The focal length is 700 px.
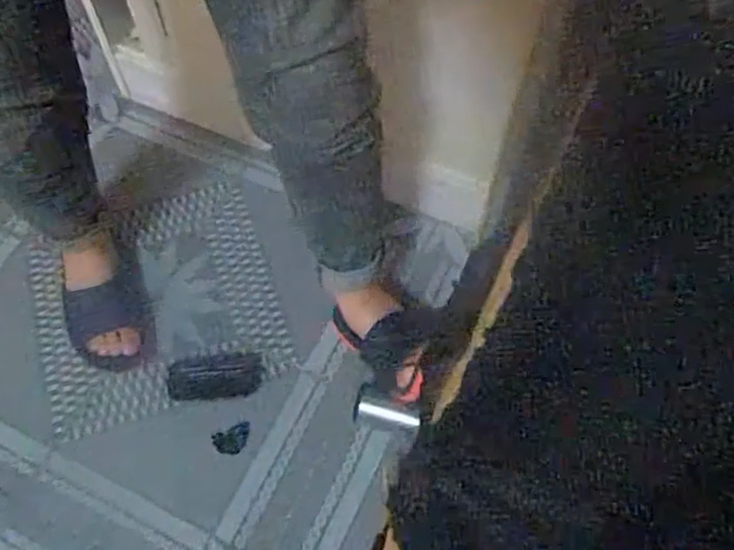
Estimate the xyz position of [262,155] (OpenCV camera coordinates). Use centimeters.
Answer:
(-15.6, -17.7, 103.2)

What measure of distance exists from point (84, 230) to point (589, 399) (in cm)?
74.8

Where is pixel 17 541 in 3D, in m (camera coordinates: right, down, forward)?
(-0.401, 0.306, 0.785)

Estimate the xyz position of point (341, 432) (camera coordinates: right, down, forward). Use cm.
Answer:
(-3.2, 19.4, 85.9)

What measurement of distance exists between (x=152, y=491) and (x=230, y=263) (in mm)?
316

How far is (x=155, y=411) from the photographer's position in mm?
870

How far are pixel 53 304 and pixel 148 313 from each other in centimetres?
13.5

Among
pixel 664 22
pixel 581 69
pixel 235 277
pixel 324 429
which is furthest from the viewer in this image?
pixel 235 277

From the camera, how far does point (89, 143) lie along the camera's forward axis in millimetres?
1007

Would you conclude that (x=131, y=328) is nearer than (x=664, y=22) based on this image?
No

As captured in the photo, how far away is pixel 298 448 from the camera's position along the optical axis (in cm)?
85.7

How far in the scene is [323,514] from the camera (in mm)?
823

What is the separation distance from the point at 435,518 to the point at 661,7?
49.9cm

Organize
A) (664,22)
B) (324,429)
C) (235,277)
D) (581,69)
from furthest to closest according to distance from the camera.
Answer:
(235,277) > (324,429) > (581,69) > (664,22)

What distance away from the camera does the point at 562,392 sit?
0.46 m

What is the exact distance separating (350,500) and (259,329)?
25.1 centimetres

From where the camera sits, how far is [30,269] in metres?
0.96

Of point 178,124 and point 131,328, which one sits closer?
point 131,328

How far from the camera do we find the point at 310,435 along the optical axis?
0.86 meters

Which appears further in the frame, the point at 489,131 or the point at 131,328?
the point at 131,328

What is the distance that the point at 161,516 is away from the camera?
0.82 metres

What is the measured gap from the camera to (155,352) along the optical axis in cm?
89.8

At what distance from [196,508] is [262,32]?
22.28 inches
